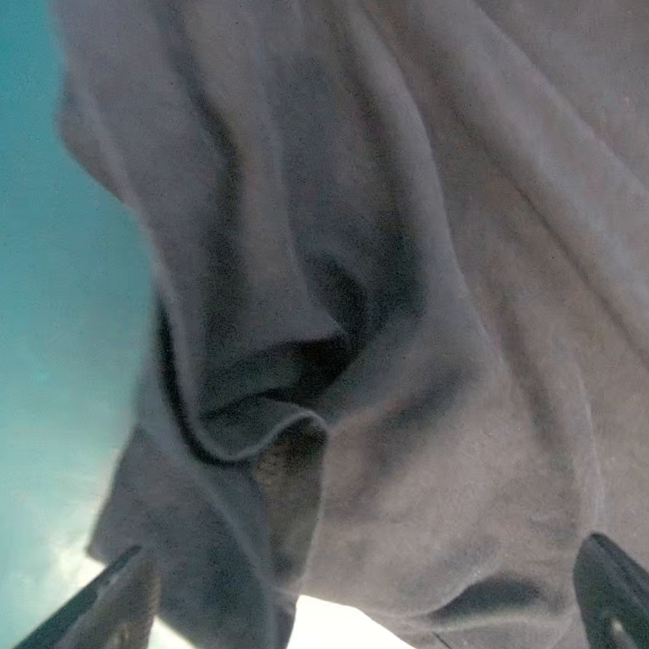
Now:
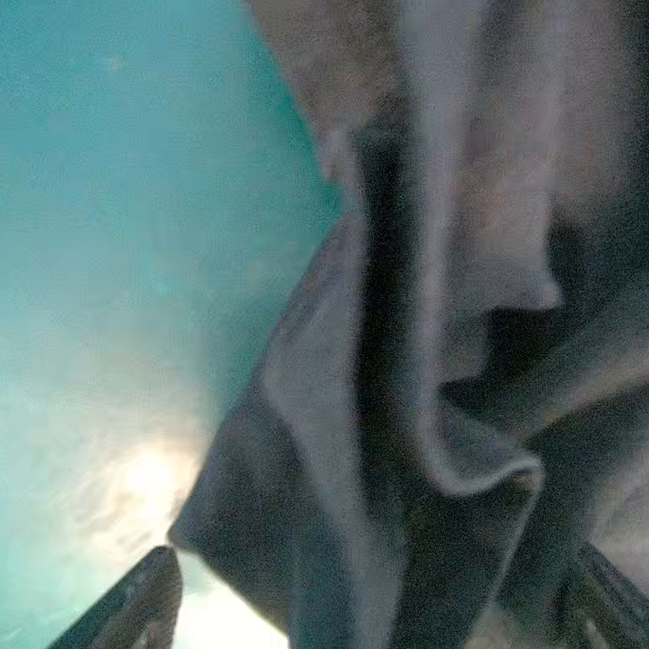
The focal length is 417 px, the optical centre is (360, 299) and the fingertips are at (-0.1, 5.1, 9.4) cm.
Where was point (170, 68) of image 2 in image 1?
[33, 218]
